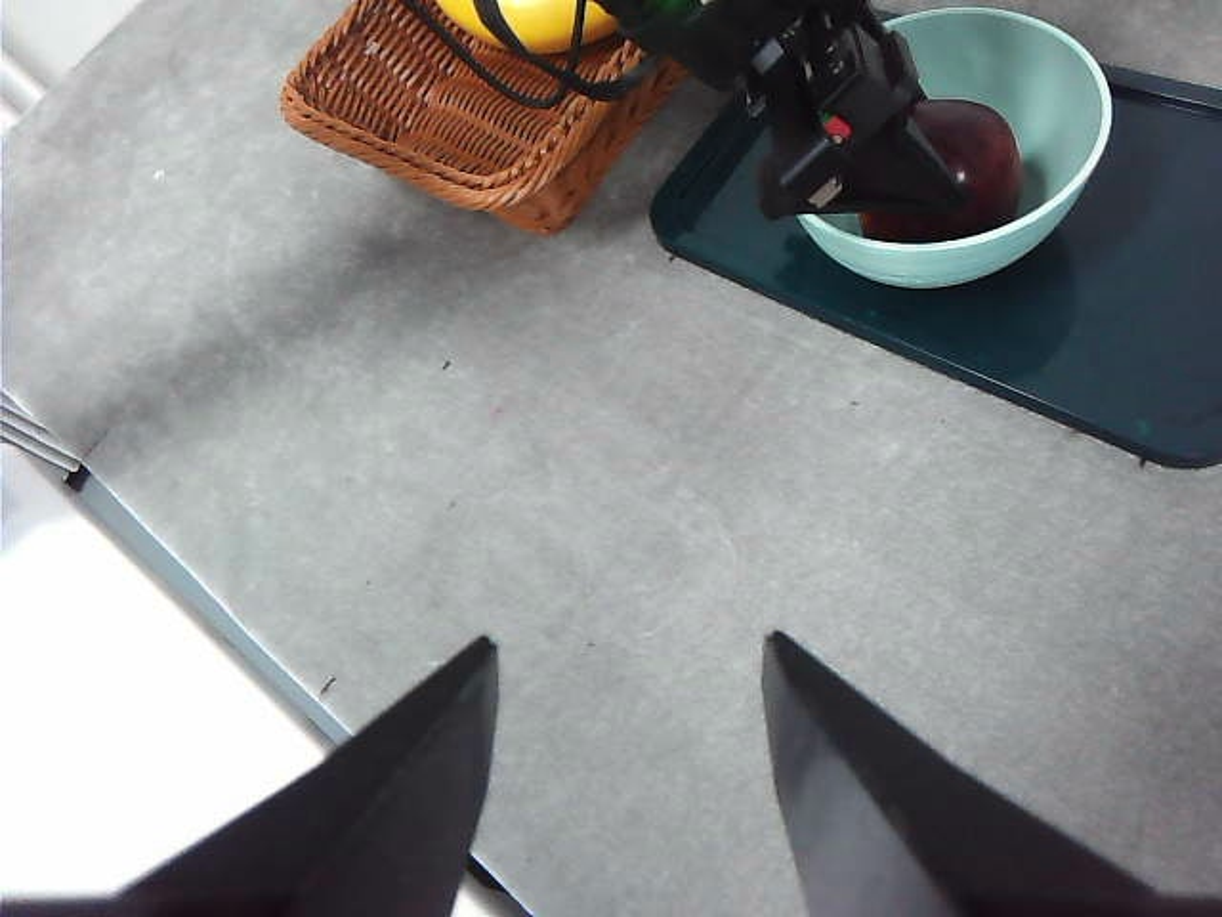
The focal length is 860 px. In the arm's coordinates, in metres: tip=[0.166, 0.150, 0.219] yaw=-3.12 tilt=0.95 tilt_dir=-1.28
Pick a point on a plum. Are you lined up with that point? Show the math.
Plum: at (965, 161)
Going straight down, the gripper lands at: (828, 835)
Offset right in the image: about 0.083 m
Offset up in the image: about 0.217 m
Image right, in the arm's axes = (cos(yaw), sin(yaw)) = (cos(-3.12), sin(-3.12)) = (-1.000, -0.022)
Image up, in the arm's axes = (-sin(yaw), cos(yaw)) = (0.022, -1.000)
Move = offset right * image right + offset up * image up = 0.083 * (-1.000, -0.022) + 0.217 * (0.022, -1.000) = (-0.078, -0.219) m
New position = tip + move = (0.166, 0.150) + (-0.078, -0.219) = (0.088, -0.069) m
Distance to move = sqrt((-0.078)^2 + (-0.219)^2) = 0.232 m
Lined up (within 0.02 m)? 0.232 >= 0.02, so no
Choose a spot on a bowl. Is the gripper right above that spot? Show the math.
Bowl: at (1070, 79)
Going straight down, the gripper lands at: (828, 835)
Offset right in the image: about 0.126 m
Offset up in the image: about 0.251 m
Image right, in the arm's axes = (cos(yaw), sin(yaw)) = (cos(-3.12), sin(-3.12)) = (-1.000, -0.022)
Image up, in the arm's axes = (-sin(yaw), cos(yaw)) = (0.022, -1.000)
Move = offset right * image right + offset up * image up = 0.126 * (-1.000, -0.022) + 0.251 * (0.022, -1.000) = (-0.120, -0.254) m
New position = tip + move = (0.166, 0.150) + (-0.120, -0.254) = (0.046, -0.104) m
Distance to move = sqrt((-0.120)^2 + (-0.254)^2) = 0.281 m
Lined up (within 0.02 m)? 0.281 >= 0.02, so no
